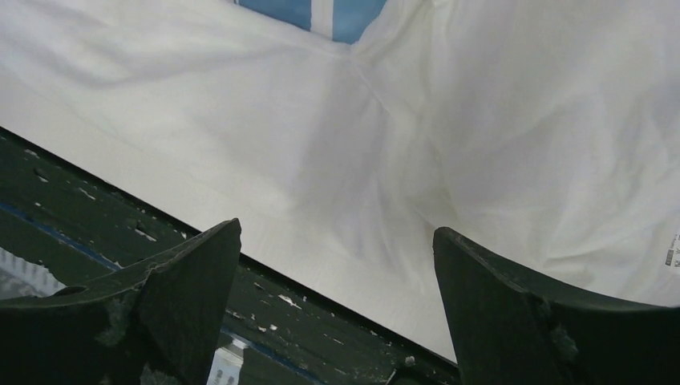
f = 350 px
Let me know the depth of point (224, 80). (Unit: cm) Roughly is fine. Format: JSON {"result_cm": 21}
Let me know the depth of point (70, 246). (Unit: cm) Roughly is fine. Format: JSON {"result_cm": 28}
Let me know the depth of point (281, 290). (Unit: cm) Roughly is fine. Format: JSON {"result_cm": 25}
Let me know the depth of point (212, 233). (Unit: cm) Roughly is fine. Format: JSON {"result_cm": 13}
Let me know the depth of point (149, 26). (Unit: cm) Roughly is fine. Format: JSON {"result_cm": 21}
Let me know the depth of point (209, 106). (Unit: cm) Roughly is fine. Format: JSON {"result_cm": 21}
